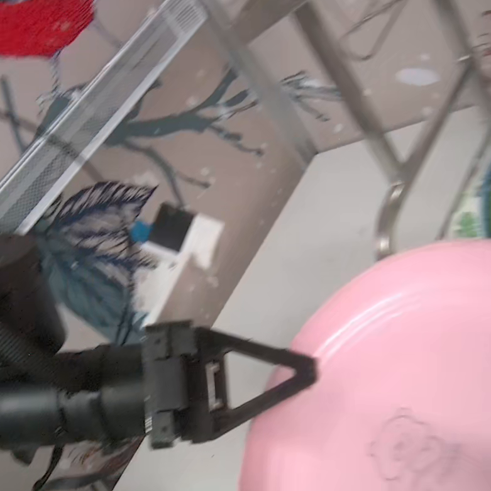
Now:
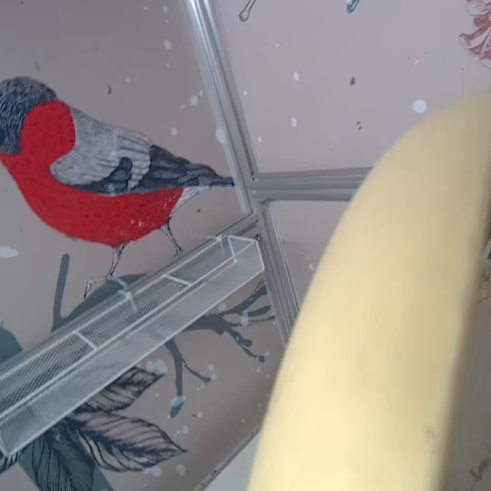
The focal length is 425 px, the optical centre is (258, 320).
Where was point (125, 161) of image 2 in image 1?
out of view
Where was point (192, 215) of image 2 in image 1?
[118, 3]
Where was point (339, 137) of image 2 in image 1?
out of view
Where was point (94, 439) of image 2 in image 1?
[112, 262]
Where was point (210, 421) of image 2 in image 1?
[225, 228]
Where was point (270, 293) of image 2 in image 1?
[243, 75]
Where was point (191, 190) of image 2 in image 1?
out of view
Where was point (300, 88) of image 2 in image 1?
out of view
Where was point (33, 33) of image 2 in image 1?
out of view
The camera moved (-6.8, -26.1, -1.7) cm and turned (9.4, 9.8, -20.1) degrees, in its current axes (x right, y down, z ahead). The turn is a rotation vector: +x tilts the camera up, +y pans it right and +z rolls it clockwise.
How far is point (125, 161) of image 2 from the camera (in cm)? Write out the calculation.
Match in image 1: out of view, so can't triangulate
Depth by eye ≈ 64.4 cm
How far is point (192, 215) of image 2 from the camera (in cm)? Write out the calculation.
Match in image 1: (118, 3)
Lens distortion: small, but non-square pixels can throw off triangulation
Depth by eye ≈ 73.7 cm
